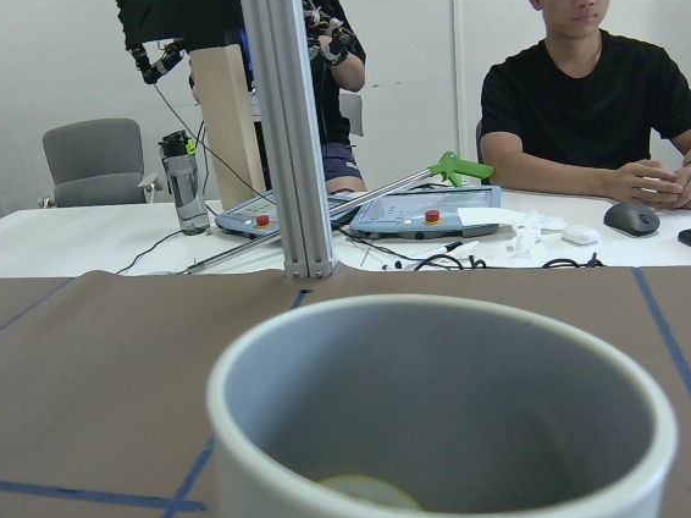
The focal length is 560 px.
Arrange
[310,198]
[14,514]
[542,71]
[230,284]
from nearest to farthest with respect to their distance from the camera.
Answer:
[14,514]
[310,198]
[230,284]
[542,71]

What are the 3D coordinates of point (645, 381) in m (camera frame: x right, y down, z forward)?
(0.067, 0.028, 0.128)

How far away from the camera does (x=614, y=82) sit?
51.71 inches

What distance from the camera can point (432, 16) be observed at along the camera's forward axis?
2.314 m

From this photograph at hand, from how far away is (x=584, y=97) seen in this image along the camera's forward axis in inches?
52.51

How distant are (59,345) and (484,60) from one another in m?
2.125

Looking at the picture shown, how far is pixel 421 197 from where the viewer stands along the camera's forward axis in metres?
1.232

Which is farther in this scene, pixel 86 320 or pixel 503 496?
pixel 86 320

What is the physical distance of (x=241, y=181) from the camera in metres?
1.398

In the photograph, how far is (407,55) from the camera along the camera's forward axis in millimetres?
2391

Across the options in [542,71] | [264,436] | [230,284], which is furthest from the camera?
[542,71]

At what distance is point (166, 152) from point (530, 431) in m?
1.204

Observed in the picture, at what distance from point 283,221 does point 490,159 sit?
30.09 inches

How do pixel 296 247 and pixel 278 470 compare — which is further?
pixel 296 247

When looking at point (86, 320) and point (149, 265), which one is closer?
point (86, 320)

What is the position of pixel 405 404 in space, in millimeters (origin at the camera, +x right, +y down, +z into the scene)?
(17, 41, 162)

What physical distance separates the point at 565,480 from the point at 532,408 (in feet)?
0.063

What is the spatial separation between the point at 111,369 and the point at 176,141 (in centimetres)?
72.5

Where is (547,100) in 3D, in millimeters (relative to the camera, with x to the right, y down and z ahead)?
(487, -382, 1356)

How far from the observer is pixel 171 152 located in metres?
1.230

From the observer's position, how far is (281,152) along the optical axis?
68.4 cm

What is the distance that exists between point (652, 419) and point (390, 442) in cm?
7.0

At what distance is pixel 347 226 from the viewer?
1.197m
